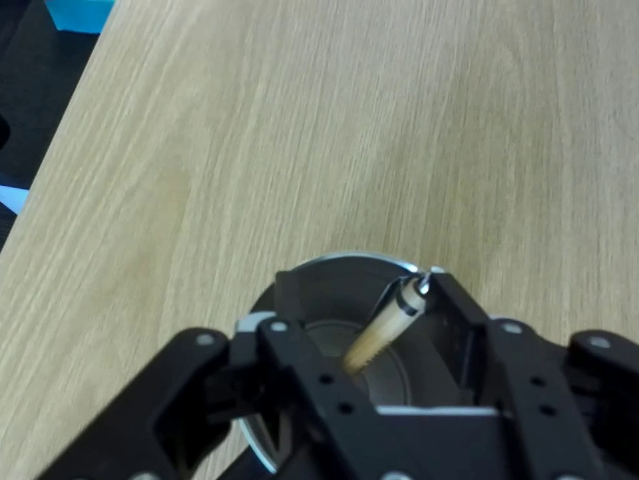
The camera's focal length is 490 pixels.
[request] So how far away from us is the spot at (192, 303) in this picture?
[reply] The spot at (192, 303) lies at roughly 28cm from the camera.
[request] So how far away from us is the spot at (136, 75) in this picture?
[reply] The spot at (136, 75) lies at roughly 34cm from the camera.
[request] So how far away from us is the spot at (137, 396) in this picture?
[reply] The spot at (137, 396) lies at roughly 9cm from the camera.
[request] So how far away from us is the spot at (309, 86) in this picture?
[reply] The spot at (309, 86) lies at roughly 35cm from the camera.
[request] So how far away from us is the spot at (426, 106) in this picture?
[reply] The spot at (426, 106) lies at roughly 34cm from the camera.
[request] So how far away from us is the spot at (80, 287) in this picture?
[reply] The spot at (80, 287) lies at roughly 28cm from the camera.
